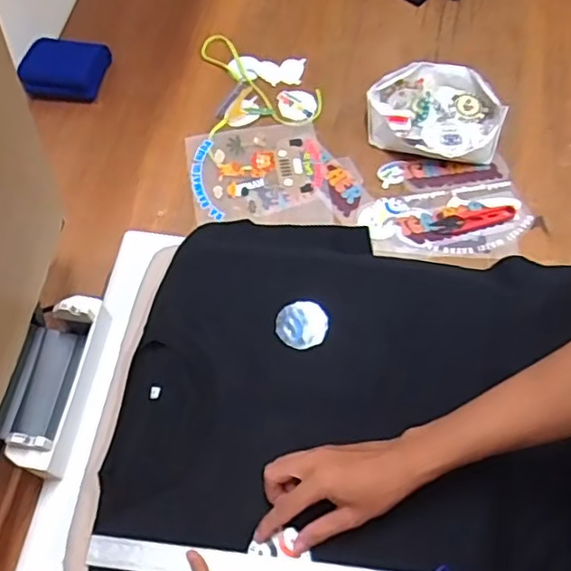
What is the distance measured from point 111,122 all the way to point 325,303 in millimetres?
499

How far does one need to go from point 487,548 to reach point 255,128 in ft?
2.092

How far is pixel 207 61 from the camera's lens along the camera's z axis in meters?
0.978

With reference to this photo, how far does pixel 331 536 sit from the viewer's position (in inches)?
21.39

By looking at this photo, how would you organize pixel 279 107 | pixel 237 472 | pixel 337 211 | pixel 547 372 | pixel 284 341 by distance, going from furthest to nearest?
pixel 279 107 > pixel 337 211 > pixel 284 341 > pixel 237 472 > pixel 547 372

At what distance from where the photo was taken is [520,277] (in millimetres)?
731

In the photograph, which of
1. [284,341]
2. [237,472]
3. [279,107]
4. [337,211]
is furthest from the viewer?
[279,107]

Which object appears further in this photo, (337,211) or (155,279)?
(337,211)

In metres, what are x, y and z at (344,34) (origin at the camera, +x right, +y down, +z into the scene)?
(0.102, -0.430, 1.036)

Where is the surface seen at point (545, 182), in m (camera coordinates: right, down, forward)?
(0.382, -0.151, 0.889)

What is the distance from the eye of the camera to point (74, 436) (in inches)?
25.01

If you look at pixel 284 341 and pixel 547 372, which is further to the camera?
pixel 284 341

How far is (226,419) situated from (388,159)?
0.471 m

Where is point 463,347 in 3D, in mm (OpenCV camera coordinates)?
(192, 67, 654)

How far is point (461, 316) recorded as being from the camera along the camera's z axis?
2.200ft

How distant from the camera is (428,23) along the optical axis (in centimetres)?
104.1

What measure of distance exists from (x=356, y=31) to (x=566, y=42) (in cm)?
36.2

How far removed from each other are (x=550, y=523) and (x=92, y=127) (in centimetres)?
80.2

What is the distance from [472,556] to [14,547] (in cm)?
49.0

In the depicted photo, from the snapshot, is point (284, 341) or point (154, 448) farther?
point (284, 341)

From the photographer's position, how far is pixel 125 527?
0.562 metres

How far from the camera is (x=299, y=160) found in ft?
2.907

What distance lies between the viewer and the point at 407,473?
528mm
